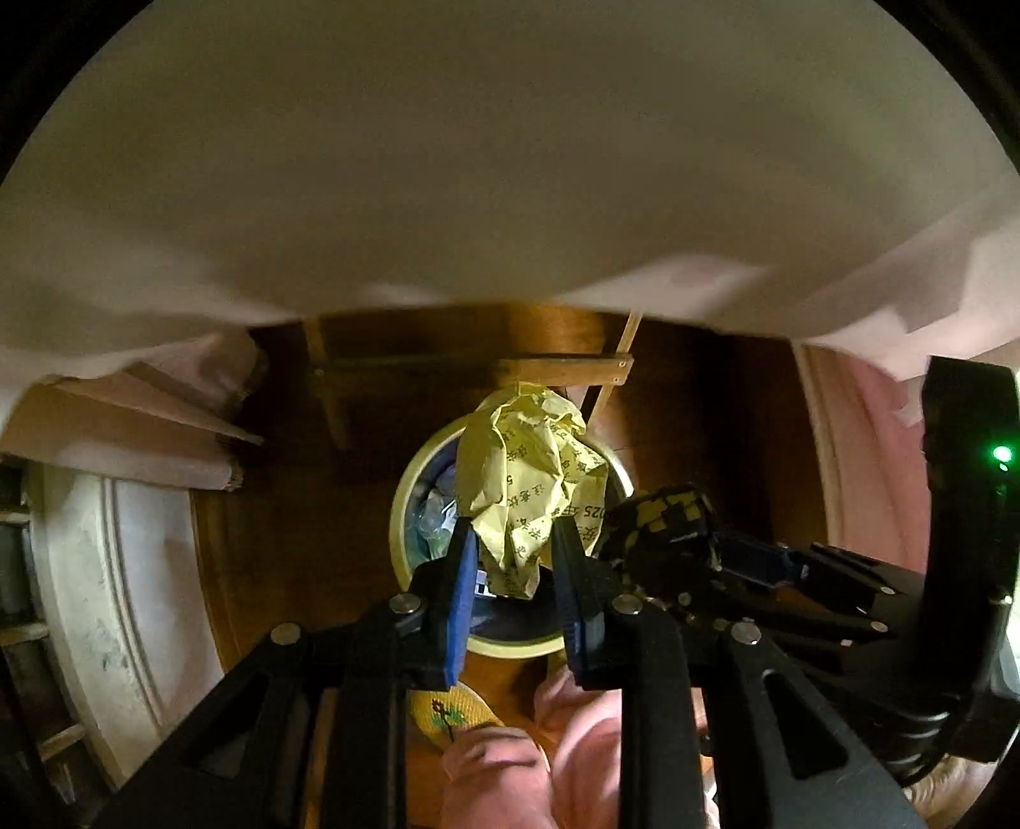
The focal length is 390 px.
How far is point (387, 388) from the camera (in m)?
0.46
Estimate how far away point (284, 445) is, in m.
0.52
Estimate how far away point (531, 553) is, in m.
0.12
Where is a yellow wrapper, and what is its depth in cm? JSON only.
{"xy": [526, 470], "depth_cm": 11.8}
